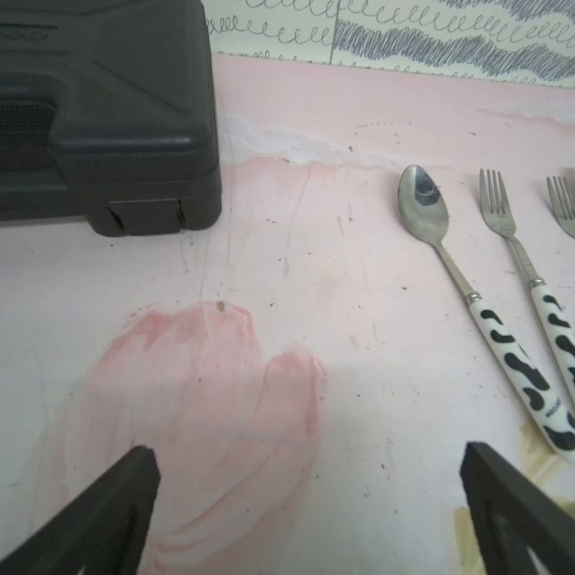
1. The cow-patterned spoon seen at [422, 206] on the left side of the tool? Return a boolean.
False
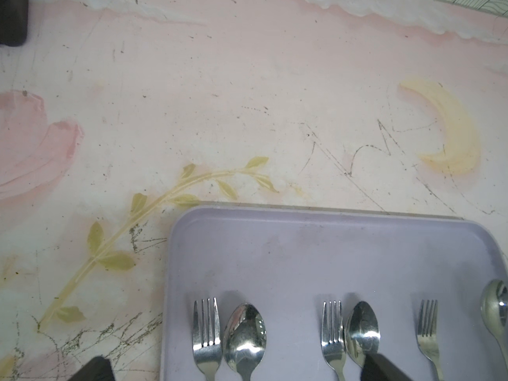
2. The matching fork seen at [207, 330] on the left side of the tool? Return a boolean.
True
